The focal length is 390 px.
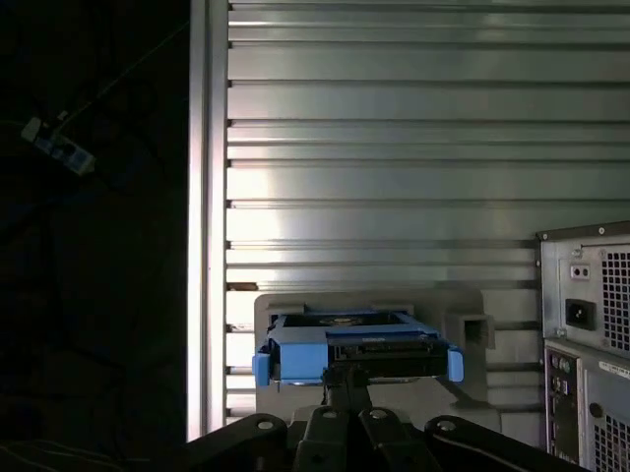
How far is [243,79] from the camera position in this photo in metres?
0.381

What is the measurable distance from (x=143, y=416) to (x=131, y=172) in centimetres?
74.2

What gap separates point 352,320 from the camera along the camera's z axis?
31.0 cm

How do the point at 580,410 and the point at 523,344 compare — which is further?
the point at 523,344

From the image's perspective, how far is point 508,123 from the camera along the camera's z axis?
1.258 feet

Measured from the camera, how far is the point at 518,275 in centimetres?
37.6

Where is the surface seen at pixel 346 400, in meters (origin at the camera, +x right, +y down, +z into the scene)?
(0.011, 0.055, 0.134)

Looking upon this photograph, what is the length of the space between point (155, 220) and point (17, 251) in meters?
0.416

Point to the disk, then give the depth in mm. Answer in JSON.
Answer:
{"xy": [345, 350], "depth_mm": 217}

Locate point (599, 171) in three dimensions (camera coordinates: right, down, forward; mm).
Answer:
(284, -69, 383)

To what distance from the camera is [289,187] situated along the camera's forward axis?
37.6cm

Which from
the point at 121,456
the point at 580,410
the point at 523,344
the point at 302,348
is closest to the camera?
the point at 302,348

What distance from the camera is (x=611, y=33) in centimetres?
39.0

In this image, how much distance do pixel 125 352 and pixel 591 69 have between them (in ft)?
4.132

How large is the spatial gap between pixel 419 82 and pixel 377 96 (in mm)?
45

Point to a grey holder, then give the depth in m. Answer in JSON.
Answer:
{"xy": [294, 307], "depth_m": 0.344}

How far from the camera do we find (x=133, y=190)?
119.1 cm

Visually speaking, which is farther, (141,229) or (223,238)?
(141,229)

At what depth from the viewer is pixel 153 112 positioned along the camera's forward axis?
1.207 meters
